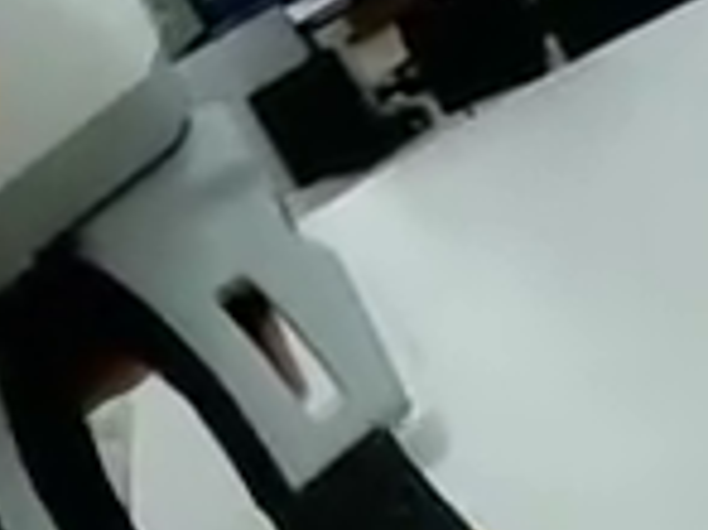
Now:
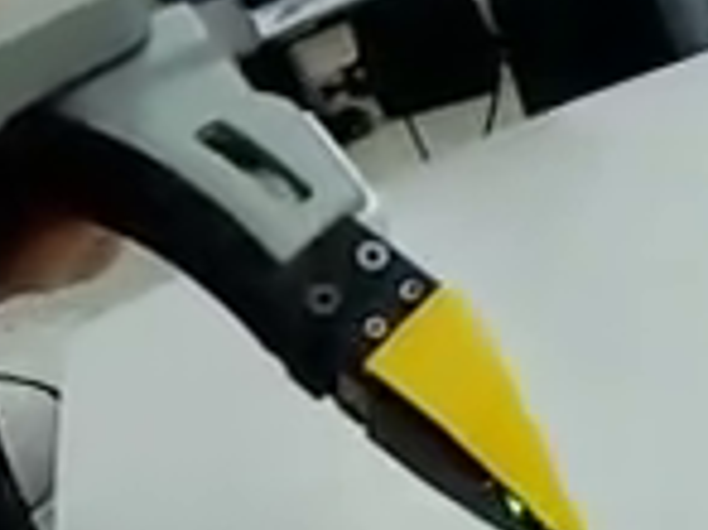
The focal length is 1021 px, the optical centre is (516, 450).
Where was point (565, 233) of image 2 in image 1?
[616, 160]
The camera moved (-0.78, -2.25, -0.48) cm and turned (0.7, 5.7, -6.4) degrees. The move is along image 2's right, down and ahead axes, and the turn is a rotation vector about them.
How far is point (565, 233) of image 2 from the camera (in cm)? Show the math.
In image 1: (616, 160)
Lens distortion: too large to triangulate
Depth by eye ≈ 44.1 cm
